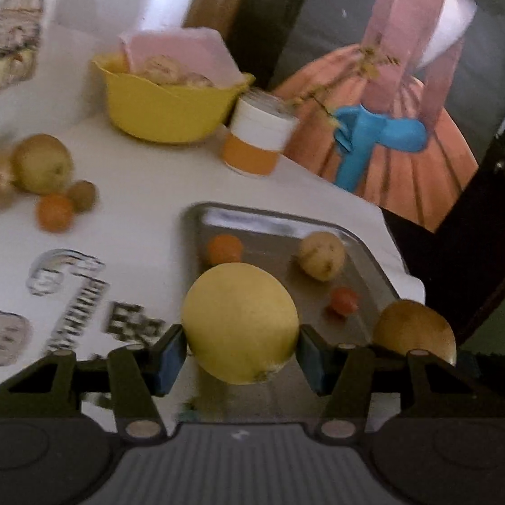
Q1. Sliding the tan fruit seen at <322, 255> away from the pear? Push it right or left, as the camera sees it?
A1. Left

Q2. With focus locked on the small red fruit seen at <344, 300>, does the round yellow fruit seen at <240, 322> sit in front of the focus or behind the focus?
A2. In front of the focus

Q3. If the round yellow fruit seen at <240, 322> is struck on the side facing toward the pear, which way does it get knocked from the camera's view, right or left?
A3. Left

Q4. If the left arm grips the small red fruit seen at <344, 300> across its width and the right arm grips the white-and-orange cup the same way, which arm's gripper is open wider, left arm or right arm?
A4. Right arm

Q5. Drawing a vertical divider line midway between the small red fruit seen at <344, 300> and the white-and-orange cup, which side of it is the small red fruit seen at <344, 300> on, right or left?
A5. Right

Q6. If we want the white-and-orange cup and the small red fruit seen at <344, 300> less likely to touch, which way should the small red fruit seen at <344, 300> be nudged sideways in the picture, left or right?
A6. Right

